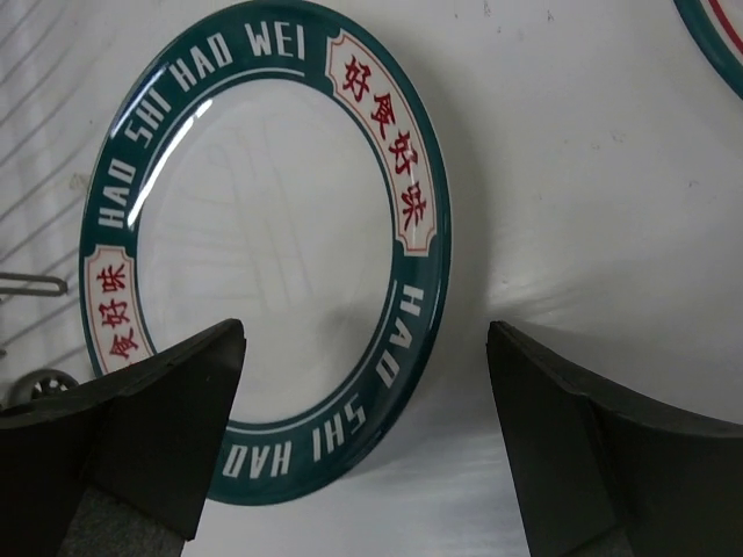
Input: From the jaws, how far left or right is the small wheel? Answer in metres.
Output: 0.170 to the left
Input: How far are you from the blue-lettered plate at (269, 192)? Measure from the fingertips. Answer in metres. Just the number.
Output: 0.086
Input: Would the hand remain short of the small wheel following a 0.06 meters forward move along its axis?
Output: no
